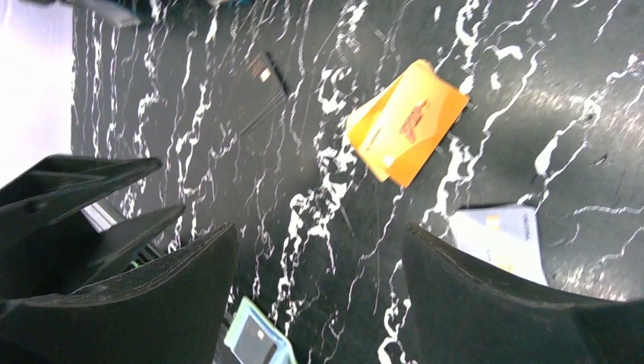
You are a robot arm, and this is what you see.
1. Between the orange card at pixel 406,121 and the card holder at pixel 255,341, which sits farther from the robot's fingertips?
the card holder
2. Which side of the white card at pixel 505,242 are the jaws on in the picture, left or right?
left
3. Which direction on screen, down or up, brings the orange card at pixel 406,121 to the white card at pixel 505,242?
down
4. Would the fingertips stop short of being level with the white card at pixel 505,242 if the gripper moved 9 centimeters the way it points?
no
